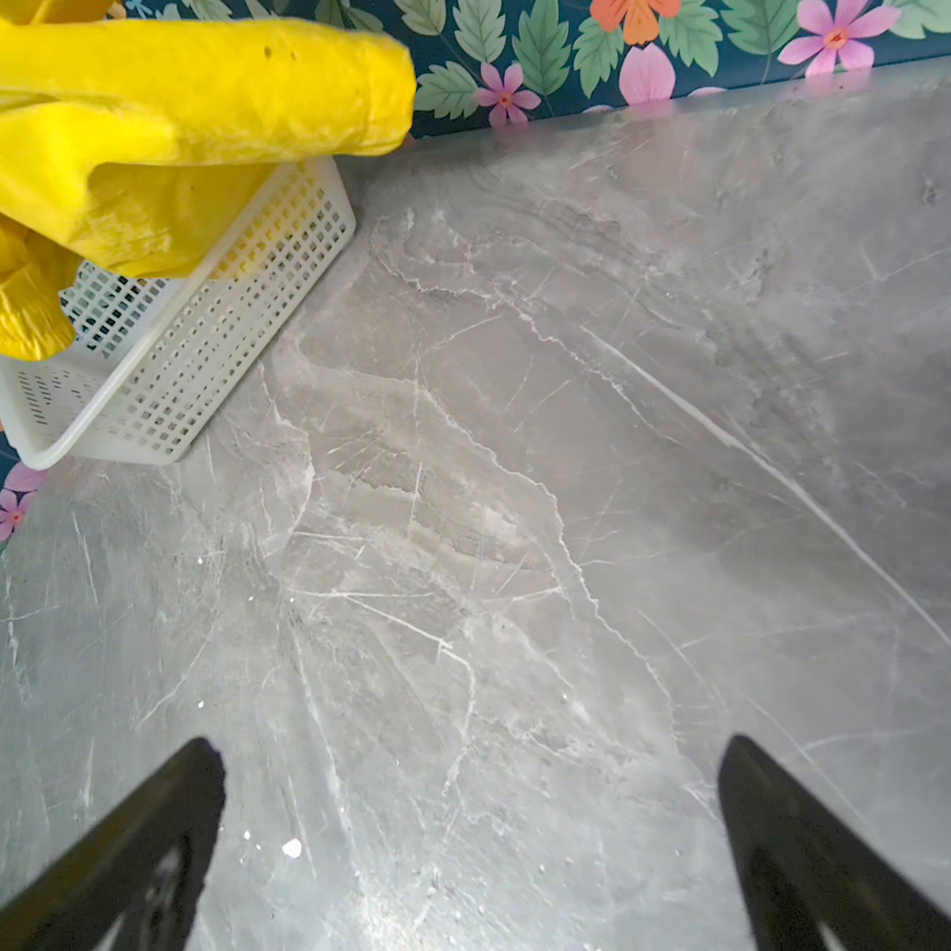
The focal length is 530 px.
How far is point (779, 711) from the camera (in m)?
0.237
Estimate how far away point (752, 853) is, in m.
0.083
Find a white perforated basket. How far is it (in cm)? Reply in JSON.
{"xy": [124, 398], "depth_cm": 41.3}
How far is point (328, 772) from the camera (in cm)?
31.6
